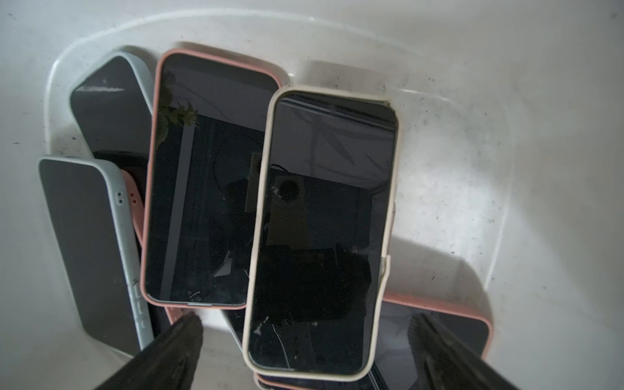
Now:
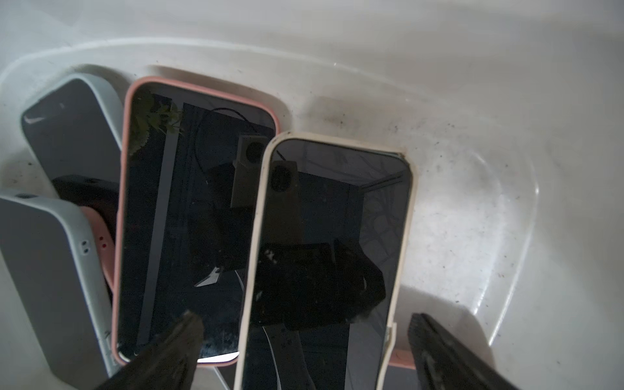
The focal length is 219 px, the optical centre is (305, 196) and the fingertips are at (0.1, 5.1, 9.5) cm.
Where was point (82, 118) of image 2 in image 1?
[120, 93]
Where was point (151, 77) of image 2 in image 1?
[177, 49]
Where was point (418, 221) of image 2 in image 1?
[410, 173]
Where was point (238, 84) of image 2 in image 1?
[247, 56]
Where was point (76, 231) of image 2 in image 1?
[114, 182]
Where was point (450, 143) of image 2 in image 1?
[433, 98]
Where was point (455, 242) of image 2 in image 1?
[446, 192]
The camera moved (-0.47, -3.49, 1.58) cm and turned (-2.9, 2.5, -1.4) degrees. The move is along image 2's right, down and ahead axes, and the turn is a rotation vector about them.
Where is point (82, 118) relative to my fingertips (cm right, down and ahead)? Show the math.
Match in image 1: (120, 93)
Lens distortion: small, but non-square pixels can throw off triangulation
Depth by eye: about 11.5 cm
Right of the camera: about -11.7 cm
Down from the camera: about -3.9 cm
From the fingertips = (right, down, depth) - fingertips = (-11.7, -3.9, 11.5) - (0.1, 5.1, 9.5) = (-11.8, -9.0, 2.0) cm
If I closed now, would that point be between the fingertips? no
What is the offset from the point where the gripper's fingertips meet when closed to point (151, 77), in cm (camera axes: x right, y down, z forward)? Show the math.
Match in image 1: (177, 49)
Lens distortion: small, but non-square pixels can throw off triangulation
Depth by eye: about 10.3 cm
Right of the camera: about -7.2 cm
Down from the camera: about -5.2 cm
From the fingertips = (right, down, depth) - fingertips = (-7.2, -5.2, 10.3) - (0.1, 5.1, 9.5) = (-7.3, -10.3, 0.8) cm
If I closed now, would that point be between the fingertips? no
